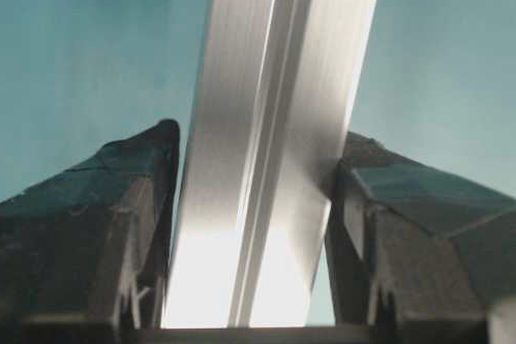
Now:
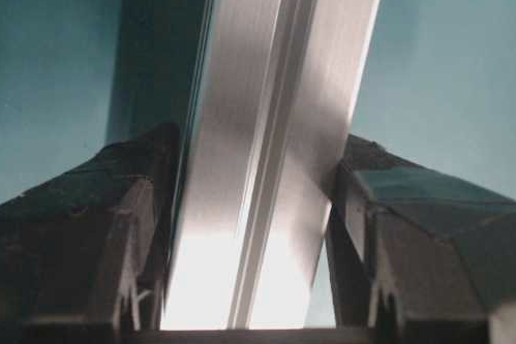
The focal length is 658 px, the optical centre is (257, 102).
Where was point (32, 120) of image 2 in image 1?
[106, 11]
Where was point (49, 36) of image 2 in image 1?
out of view
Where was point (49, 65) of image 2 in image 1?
out of view
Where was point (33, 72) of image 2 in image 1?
out of view
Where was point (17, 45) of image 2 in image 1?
out of view
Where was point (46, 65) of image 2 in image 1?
out of view
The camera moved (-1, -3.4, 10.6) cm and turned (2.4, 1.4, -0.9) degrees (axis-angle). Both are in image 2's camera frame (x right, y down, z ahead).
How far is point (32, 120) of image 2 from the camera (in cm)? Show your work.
Same point in image 1: (106, 11)
Lens distortion: small
Corrected for the turn = (106, 11) rotated by (-2.4, -1.4, 0.9) degrees = (91, 36)
Parallax in y = 36 - 120 = -84 px
Pixels from centre = 36 - 102 = -66 px
Depth = (focal length × move down - pixels from centre × move ahead) / parallax = (658 × (-3.4) - (-66) × 10.6) / (-84) = (-2237.2 - (-699.6)) / (-84) = -1537.6 / (-84) = 18.3 cm
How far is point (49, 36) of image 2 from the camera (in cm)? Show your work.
Same point in image 1: out of view, so can't triangulate
Depth by eye ≈ 18.1 cm
